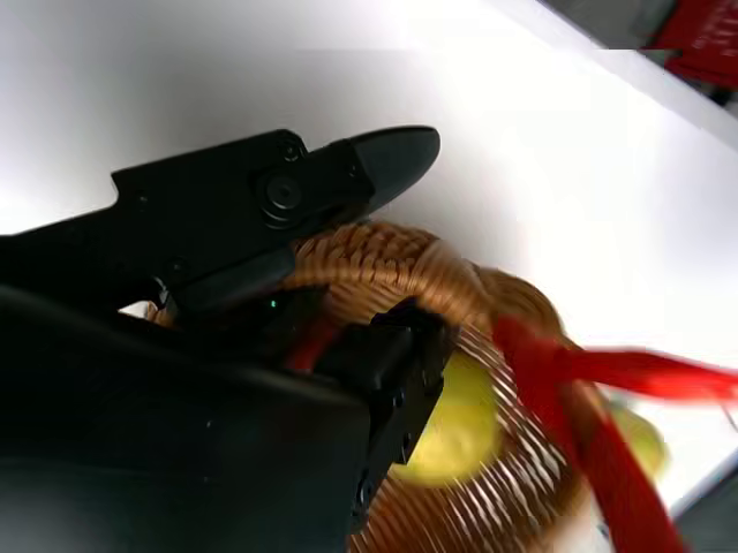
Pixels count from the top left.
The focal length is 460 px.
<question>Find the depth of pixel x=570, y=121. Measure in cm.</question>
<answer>25.5 centimetres.</answer>
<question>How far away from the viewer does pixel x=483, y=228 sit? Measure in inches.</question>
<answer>11.2 inches.</answer>
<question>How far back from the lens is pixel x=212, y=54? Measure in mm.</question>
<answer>176 millimetres.</answer>
